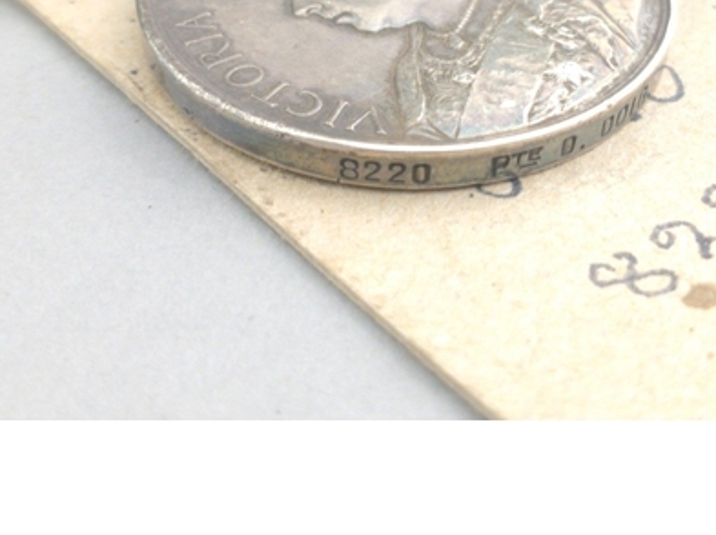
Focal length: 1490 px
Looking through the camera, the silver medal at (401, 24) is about 101 mm away.
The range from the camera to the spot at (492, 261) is 91 mm.
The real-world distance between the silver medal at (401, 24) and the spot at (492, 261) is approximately 19 mm.
